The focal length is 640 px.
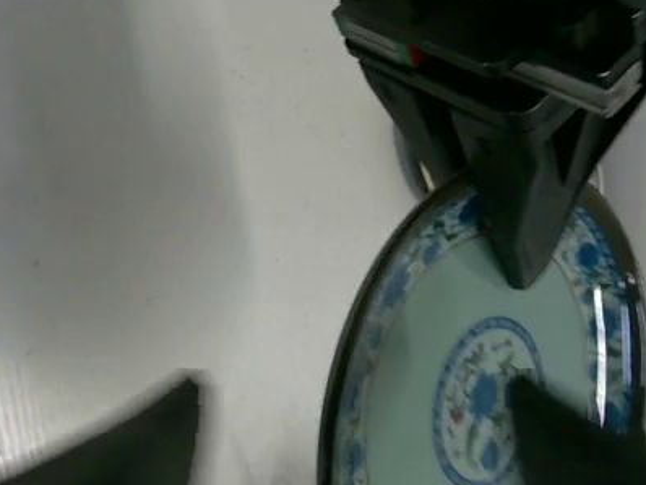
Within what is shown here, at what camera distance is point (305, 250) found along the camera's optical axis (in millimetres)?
420

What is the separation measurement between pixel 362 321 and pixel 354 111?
319 millimetres

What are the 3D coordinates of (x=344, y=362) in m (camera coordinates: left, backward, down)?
(-0.005, -0.141, 0.027)

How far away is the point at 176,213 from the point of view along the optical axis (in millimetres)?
364

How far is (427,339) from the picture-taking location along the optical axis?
0.174 m

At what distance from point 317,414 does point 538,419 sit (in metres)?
0.333

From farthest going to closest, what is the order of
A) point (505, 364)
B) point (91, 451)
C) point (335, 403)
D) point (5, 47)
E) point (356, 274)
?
point (356, 274) > point (5, 47) > point (505, 364) > point (335, 403) > point (91, 451)

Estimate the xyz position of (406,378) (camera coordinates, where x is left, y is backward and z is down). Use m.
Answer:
(-0.023, -0.170, 0.037)

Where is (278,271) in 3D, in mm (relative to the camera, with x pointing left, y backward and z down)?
(28, -407, 19)

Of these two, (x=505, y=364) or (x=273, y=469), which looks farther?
(x=273, y=469)

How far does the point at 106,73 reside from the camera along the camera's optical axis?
0.340m

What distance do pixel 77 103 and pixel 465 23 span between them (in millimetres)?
258

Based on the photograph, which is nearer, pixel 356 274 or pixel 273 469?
pixel 273 469

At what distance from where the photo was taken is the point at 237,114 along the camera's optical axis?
1.272 feet

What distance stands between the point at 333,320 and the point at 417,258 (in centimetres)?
27.9

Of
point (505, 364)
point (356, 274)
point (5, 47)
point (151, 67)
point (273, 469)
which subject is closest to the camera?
point (505, 364)

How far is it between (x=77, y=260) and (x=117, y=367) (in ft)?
0.200

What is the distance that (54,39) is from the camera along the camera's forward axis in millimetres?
325

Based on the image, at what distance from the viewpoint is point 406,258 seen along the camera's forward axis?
0.516 feet

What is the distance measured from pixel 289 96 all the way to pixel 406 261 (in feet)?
0.900

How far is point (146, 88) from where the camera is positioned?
0.354 m

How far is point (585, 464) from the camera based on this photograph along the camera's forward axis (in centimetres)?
8.4

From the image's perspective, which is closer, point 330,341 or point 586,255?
point 586,255
